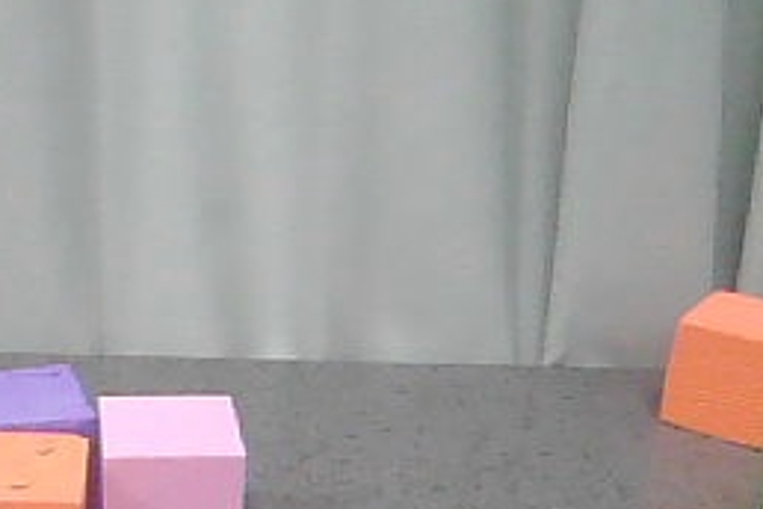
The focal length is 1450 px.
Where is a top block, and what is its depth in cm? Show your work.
Location: (743, 353)
Edges: (723, 436), (759, 296)
Size in pixels = sqrt((759 - 723)^2 + (436 - 296)^2) = 145 px
Real size: about 8.1 cm
Distance = focal length * real size / size in pixels = 1450 * 8.1 / 145 = 81.0 cm
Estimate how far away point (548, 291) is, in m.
0.844
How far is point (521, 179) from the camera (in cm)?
81.5
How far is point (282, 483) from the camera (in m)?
0.715
